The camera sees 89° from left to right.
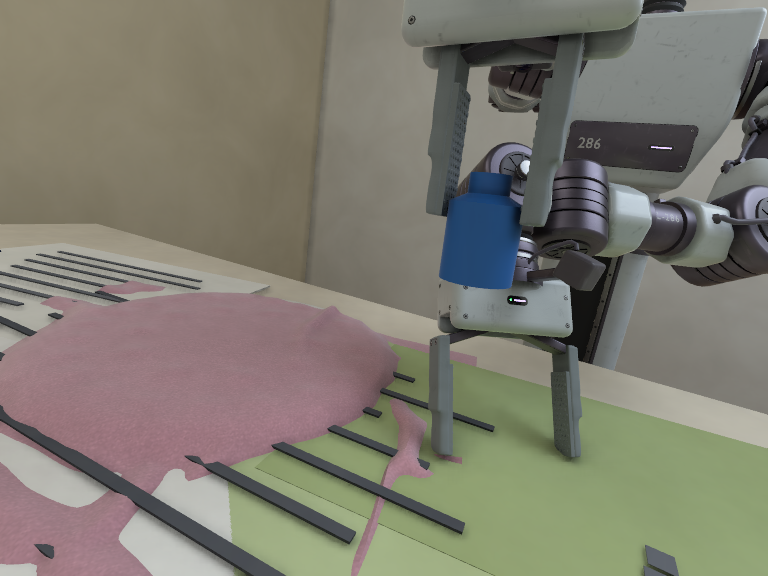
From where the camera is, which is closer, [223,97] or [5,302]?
[5,302]

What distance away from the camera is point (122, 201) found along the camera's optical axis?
1446mm

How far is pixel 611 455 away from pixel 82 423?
1.378 feet

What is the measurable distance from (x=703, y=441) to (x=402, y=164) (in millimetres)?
1899

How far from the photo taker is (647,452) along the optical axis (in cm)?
35.7

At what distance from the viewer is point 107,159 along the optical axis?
1371mm

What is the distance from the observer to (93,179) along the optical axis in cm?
134.8

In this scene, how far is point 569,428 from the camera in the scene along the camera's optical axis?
1.085 ft

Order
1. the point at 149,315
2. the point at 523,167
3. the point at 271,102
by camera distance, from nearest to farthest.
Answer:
the point at 523,167 < the point at 149,315 < the point at 271,102

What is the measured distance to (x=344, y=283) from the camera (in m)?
2.38

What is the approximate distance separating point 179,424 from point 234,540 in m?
0.10

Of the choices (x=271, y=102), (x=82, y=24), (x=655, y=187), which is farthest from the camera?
(x=271, y=102)

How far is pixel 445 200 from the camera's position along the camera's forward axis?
0.22 metres

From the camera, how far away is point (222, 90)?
1.70 meters

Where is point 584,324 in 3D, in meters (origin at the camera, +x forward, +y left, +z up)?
(0.893, -0.455, -0.083)

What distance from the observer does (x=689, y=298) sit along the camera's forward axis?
160.3 cm

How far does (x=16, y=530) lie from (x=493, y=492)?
0.913 feet

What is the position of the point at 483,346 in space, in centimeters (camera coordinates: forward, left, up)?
(58.0, -14.7, -8.6)

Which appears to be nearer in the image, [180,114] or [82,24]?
[82,24]

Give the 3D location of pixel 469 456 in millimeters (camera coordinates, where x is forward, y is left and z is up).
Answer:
(316, -69, -135)

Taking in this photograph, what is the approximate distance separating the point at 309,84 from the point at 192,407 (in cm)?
222.3

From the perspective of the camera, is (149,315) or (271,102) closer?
(149,315)

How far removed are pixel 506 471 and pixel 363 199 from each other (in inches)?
80.58
